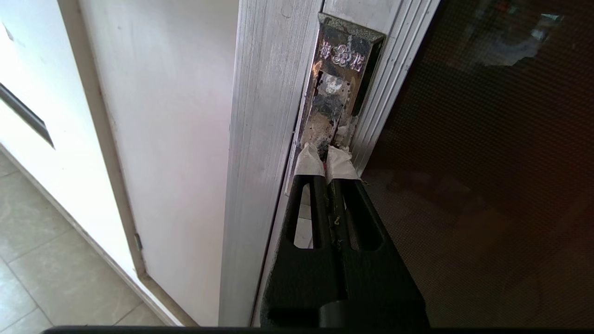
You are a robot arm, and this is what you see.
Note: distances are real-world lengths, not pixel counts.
Pixel [360, 112] and pixel [252, 270]: distance? Round it.
It comes to 17 cm.

how far is it pixel [300, 14] to pixel [337, 148]
Round it.
About 6 cm.

What depth does the camera see pixel [337, 148] at? Round it.
It's 13 cm away.

Distance of pixel [89, 293] from the lens? Round it.
122 cm.

How much depth separates pixel [360, 112] from pixel [83, 216]? Round it.
Around 122 cm deeper.

how far apart pixel [89, 293] and pixel [389, 39]
Round it.
~152 cm

